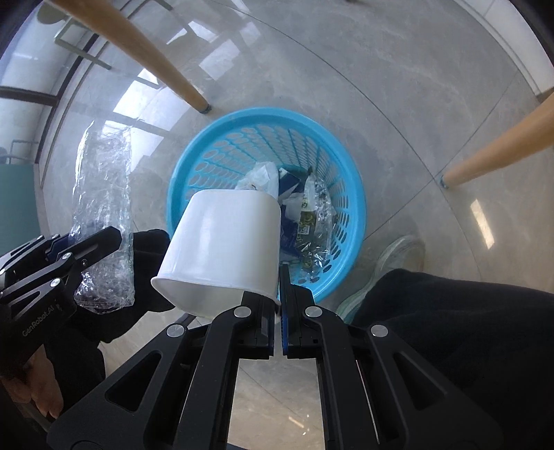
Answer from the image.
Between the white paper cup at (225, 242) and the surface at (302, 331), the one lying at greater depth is the white paper cup at (225, 242).
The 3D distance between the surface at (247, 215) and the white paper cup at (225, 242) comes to 2.1 cm.
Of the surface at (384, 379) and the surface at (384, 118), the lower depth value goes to the surface at (384, 379).
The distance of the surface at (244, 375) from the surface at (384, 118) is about 93.2 cm.
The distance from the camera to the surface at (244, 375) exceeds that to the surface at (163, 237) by 16.1 cm.
